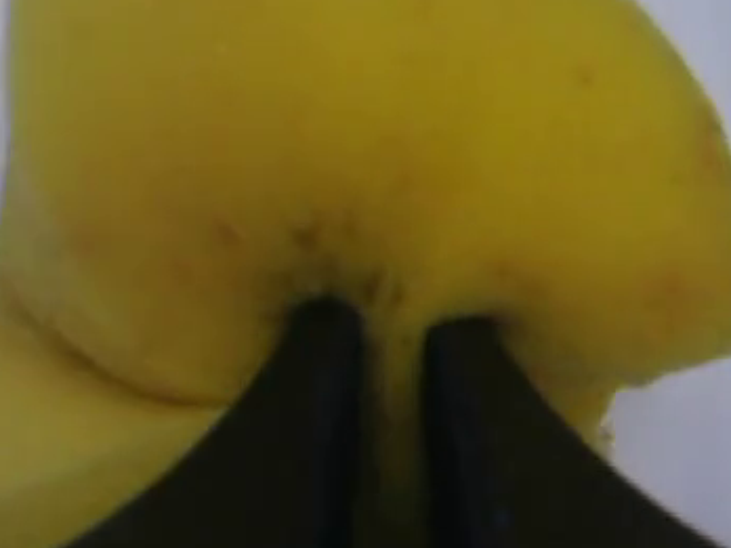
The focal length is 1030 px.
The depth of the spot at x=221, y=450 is 3.4 inches.
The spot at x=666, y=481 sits 6.5 inches from the camera.
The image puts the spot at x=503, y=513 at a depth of 3.0 inches.
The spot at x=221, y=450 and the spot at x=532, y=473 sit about 1.0 inches from each other.
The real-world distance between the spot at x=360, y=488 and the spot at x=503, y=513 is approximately 1.5 inches.
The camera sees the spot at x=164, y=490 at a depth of 3.1 inches.
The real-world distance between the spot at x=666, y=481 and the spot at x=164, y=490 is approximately 4.2 inches.
